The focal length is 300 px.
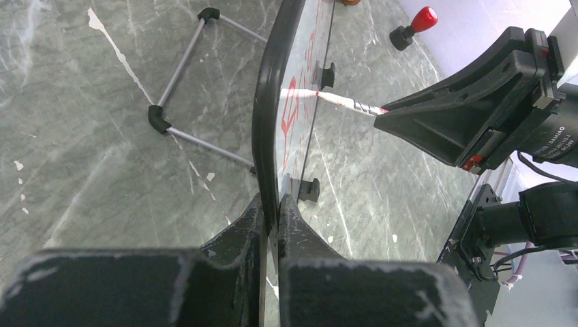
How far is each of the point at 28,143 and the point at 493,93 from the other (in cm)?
32.0

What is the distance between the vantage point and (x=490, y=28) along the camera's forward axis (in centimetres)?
59.4

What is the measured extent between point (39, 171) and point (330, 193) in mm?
256

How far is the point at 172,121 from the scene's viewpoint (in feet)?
0.841

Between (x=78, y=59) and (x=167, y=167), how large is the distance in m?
0.109

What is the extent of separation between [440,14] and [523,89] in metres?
0.558

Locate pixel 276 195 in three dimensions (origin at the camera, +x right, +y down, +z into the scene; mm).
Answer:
(-4, 10, 102)

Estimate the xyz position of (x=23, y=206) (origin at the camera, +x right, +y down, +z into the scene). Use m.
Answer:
(-0.167, 0.026, 0.183)

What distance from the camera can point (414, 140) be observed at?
26.9cm

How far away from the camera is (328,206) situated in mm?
324

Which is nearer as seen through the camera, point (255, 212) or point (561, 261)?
point (255, 212)

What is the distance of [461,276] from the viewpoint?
415mm

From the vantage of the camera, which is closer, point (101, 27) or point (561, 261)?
point (101, 27)

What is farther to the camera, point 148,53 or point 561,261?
point 561,261

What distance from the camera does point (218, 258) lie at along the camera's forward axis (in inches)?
2.80

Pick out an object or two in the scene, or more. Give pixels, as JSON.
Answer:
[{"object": "wire stand", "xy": [180, 65]}]

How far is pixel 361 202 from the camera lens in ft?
1.168

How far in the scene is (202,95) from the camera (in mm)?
282
